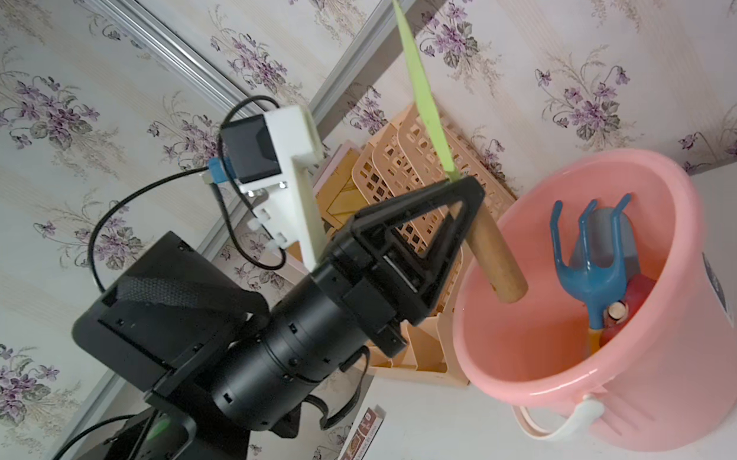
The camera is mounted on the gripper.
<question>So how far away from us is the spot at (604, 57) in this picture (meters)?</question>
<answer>Roughly 0.454 m</answer>
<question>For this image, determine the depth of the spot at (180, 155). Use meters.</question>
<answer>Roughly 0.810 m</answer>
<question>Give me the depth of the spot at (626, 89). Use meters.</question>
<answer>Roughly 0.462 m</answer>
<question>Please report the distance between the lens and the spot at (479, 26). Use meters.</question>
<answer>Roughly 0.519 m</answer>
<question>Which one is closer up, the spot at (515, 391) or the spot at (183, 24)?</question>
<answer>The spot at (515, 391)</answer>
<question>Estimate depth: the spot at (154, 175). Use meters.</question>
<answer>Roughly 0.787 m</answer>
